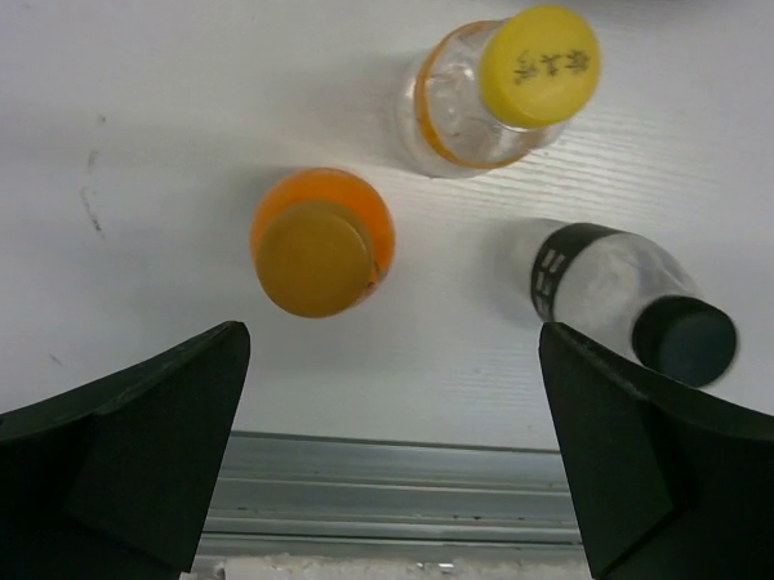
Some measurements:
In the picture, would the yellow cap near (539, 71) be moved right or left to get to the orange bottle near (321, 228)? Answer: Left.
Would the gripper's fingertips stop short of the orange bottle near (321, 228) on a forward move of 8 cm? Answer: No.
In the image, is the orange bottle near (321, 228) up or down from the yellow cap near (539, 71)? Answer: Down.
